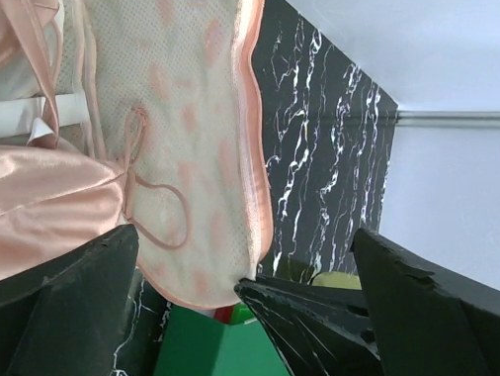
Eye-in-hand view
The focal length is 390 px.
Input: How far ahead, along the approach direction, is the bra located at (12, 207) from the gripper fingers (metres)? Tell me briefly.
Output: 0.066m.
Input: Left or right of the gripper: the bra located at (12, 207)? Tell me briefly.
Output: Left, no doubt.
